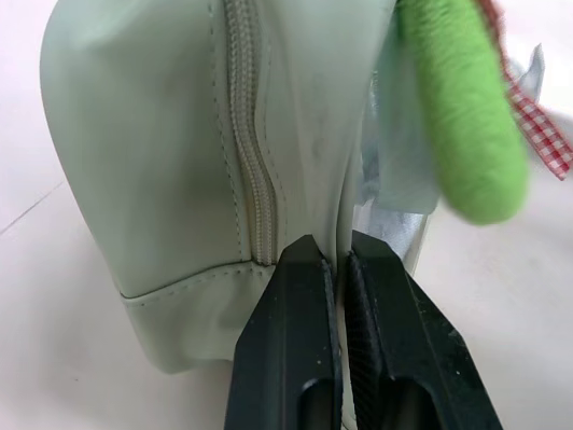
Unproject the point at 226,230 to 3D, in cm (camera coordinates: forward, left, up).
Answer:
(11.3, 1.6, -0.4)

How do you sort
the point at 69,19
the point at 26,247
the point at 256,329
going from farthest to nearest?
the point at 26,247, the point at 69,19, the point at 256,329

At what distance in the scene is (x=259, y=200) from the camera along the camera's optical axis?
0.103 m

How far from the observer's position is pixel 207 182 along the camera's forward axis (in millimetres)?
103

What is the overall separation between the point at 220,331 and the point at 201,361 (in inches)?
0.97

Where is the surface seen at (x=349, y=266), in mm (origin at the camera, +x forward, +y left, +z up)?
(80, -12, -10)

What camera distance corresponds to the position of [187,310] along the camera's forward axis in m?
0.129

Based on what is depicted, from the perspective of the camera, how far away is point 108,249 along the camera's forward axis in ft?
0.375

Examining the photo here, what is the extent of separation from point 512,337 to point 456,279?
39 millimetres

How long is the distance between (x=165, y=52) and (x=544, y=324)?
0.220 m

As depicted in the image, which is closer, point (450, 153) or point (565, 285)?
point (450, 153)

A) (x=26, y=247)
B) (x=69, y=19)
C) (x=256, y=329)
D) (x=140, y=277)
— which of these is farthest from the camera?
(x=26, y=247)

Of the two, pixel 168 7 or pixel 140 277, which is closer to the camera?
pixel 168 7

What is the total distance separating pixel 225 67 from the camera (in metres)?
0.084

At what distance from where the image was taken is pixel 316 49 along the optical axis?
0.075 meters

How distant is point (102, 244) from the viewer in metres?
0.114

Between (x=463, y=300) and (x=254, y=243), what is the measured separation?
15.0cm

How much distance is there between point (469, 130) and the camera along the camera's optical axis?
7.4 cm

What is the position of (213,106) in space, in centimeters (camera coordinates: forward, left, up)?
(9.0, 1.5, 2.3)

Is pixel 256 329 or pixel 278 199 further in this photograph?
pixel 278 199

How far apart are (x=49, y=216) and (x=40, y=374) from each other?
89mm

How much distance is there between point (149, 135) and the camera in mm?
95
